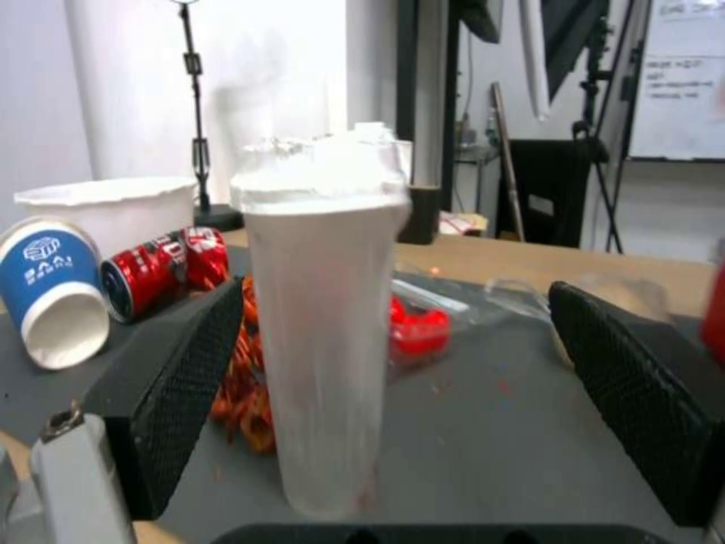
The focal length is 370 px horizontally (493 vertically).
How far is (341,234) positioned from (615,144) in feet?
8.20

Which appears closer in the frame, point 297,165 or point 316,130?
point 297,165

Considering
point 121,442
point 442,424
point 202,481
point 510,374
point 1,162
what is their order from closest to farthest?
point 121,442, point 202,481, point 442,424, point 510,374, point 1,162

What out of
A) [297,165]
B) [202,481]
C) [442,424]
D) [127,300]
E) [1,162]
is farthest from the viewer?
[1,162]

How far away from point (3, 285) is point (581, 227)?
2.18 m

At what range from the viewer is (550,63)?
104.0cm

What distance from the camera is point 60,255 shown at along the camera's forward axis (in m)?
0.34

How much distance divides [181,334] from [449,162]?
1.33 m

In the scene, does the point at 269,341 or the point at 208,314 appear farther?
the point at 269,341

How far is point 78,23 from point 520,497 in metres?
1.41

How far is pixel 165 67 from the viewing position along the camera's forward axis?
96.5 cm

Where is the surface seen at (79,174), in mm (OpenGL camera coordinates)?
(-856, 217, -1091)

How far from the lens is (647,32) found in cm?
182.8

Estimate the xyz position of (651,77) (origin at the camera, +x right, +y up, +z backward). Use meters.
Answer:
(1.459, 0.739, -1.844)

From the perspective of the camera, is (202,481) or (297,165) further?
(202,481)

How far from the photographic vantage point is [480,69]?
237.0cm

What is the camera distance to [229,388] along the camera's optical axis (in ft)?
0.92

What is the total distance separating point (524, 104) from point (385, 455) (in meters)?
2.47

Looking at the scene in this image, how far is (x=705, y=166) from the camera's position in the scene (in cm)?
201.3

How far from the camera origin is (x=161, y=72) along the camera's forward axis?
97.1cm

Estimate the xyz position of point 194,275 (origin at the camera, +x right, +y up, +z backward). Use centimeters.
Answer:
(-20.8, -0.4, -44.7)

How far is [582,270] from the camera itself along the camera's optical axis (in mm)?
551

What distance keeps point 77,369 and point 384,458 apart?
28.1 centimetres
